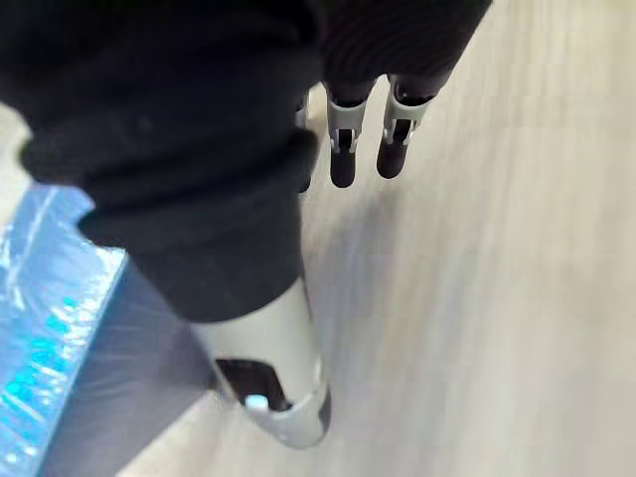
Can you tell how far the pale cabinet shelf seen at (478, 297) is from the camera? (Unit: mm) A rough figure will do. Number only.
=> 139
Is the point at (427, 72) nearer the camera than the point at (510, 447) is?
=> yes
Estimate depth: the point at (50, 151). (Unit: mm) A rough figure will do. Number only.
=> 45
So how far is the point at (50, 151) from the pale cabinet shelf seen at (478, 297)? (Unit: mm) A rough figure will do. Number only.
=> 155
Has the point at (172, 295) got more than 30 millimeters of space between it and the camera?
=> yes
